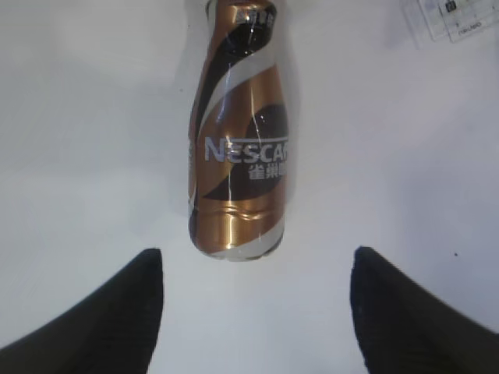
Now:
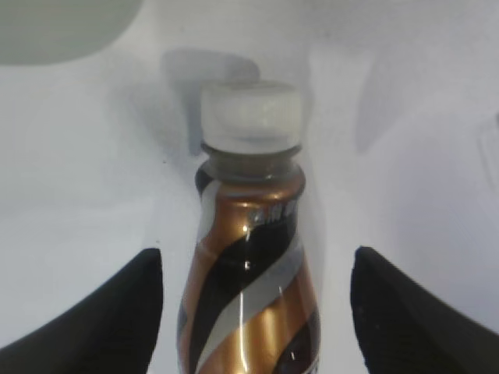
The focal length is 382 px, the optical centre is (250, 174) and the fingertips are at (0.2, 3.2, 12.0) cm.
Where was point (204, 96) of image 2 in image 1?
out of view
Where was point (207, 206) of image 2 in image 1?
[211, 20]
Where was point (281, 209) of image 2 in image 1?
[256, 16]
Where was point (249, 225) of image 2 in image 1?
[235, 22]
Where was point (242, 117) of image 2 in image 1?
out of view
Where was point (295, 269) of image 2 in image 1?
[267, 65]
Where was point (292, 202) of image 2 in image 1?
[265, 16]
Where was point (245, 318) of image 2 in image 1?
[230, 85]
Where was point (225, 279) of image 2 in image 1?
[220, 61]
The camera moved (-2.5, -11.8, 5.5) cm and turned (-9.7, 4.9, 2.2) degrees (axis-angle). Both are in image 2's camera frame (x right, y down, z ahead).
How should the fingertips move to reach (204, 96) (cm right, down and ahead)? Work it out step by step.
Same point in image 1: out of view, so can't triangulate
Estimated depth ≈ 12.1 cm
Right of the camera = (x − centre x) × depth / focal length = (204 − 250) × 12.1 / 382 = -1.5 cm
Down from the camera = (y − centre y) × depth / focal length = (96 − 174) × 12.1 / 382 = -2.5 cm
From the fingertips = (right, down, depth) − fingertips = (-1.5, -2.5, 12.1) − (0.2, 3.2, 12.0) = (-1.7, -5.7, 0.1) cm
Between the fingers? no
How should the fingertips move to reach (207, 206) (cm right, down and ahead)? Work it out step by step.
Same point in image 1: (211, 20)
Lens distortion: small
Without the rotation = (211, 20) rotated by (9.7, -4.9, -2.2) degrees = (165, -62)
Disparity in y = -62 − 206 = -268 px
Pixels from centre = -62 − 174 = -236 px
Depth = (focal length × move down − pixels from centre × move ahead) / disparity = (382 × (-11.8) − (-236) × 5.5) / (-268) = (-4507.6 − (-1298)) / (-268) = -3209.6 / (-268) = 12.0 cm
Right of the camera = (x − centre x) × depth / focal length = (207 − 250) × 12.0 / 382 = -1.4 cm
Down from the camera = (y − centre y) × depth / focal length = (206 − 174) × 12.0 / 382 = 1.0 cm
From the fingertips = (right, down, depth) − fingertips = (-1.4, 1.0, 12.0) − (0.2, 3.2, 12.0) = (-1.6, -2.2, 0.0) cm
Between the fingers? no
